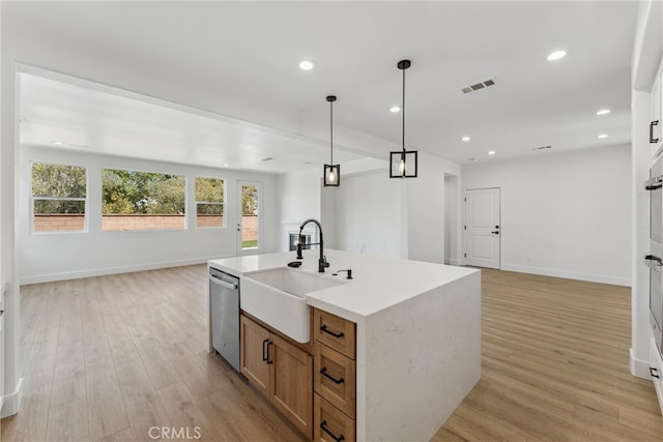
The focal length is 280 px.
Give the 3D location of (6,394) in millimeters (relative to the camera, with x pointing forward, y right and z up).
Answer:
(1878, -2145, -1149)

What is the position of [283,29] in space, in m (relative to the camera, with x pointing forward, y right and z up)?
(1.98, -0.34, 1.34)

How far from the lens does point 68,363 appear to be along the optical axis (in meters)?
2.54

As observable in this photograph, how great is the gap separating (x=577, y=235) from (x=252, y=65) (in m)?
6.65

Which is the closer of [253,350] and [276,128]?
[253,350]

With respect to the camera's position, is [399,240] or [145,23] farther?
[399,240]

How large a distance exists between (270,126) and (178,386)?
9.00ft

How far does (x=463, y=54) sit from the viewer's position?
2283 millimetres

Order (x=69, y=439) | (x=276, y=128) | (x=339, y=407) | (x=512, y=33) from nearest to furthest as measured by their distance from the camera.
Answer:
1. (x=339, y=407)
2. (x=69, y=439)
3. (x=512, y=33)
4. (x=276, y=128)

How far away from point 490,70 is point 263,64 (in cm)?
202

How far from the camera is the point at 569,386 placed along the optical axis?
2.21 meters

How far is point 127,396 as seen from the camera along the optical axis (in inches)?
82.4

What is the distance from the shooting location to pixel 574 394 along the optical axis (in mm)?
2109

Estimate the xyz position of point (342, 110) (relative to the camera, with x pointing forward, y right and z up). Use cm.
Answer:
(355, 14, 138)

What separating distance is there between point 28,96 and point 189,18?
8.46ft

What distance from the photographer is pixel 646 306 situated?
2236 mm

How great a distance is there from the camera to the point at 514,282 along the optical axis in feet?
17.9

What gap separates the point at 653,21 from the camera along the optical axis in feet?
4.91

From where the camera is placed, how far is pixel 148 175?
664 cm

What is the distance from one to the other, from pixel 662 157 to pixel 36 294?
746 centimetres

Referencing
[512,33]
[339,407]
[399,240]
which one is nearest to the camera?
[339,407]

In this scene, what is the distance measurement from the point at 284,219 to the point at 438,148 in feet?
16.4

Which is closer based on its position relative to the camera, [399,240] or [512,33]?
[512,33]
